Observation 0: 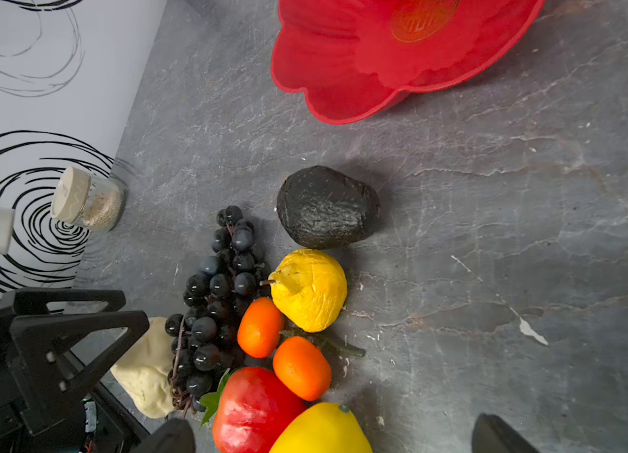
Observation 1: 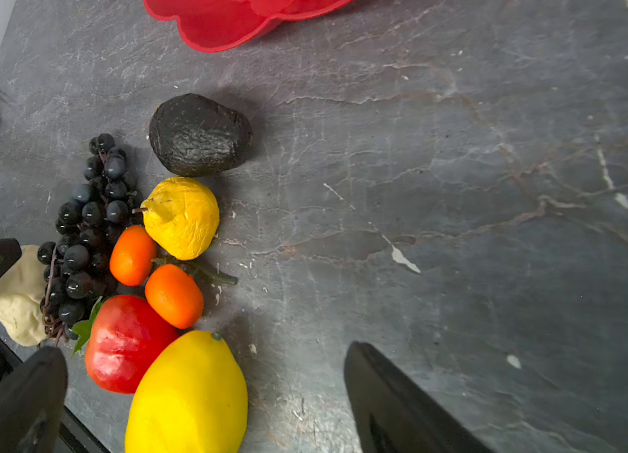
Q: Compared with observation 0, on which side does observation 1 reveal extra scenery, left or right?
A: right
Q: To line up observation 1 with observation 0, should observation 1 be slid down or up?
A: down
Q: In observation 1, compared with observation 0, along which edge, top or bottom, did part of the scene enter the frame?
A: bottom
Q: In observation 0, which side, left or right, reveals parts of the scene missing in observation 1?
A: left
